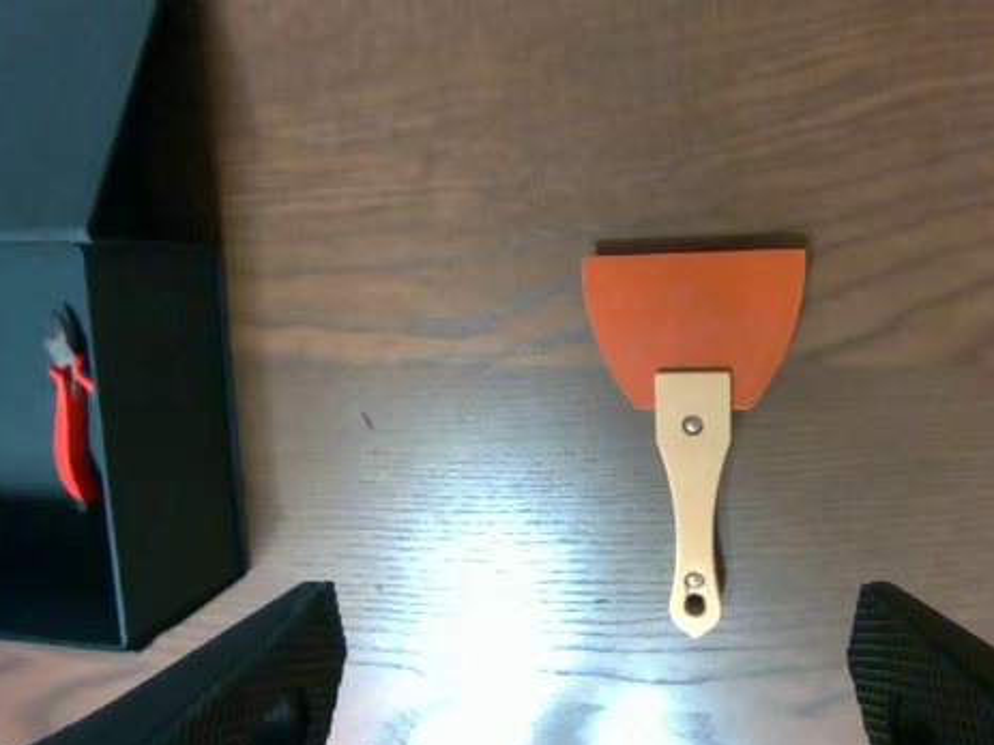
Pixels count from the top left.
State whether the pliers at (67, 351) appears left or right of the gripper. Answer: Left.
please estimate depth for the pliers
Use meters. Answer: About 0.37 metres from the camera.
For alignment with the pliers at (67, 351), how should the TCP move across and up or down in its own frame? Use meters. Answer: Move 0.28 metres left and 0.07 metres down.
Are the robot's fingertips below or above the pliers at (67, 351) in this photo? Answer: The robot's fingertips appear below the pliers at (67, 351) in the photo.
